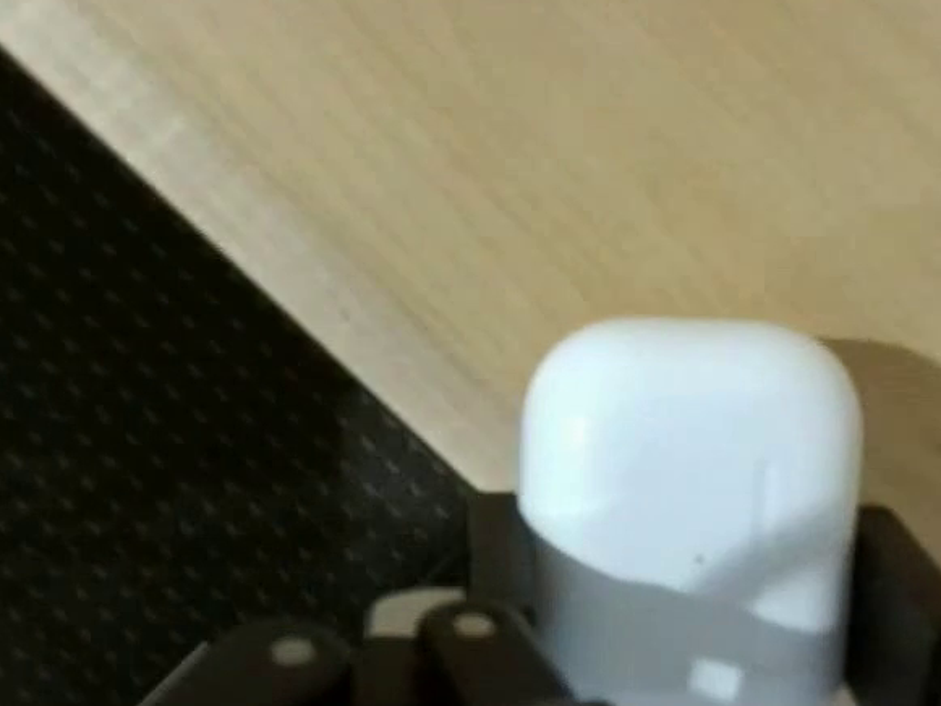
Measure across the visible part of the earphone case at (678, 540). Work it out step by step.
True size: about 4.1 cm
Edges: (527, 531), (851, 552)
Apparent size = sqrt((851 - 527)^2 + (552 - 531)^2) = 325 px
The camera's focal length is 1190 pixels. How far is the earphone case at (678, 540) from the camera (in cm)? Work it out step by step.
Depth = focal length * true size / apparent size = 1190 * 4.1 / 325 = 15.0 cm
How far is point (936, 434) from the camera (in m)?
0.194
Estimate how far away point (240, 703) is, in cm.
10.8
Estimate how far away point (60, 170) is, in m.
0.914
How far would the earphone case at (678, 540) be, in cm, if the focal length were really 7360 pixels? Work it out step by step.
Depth = focal length * true size / apparent size = 7360 * 4.1 / 325 = 92.8 cm
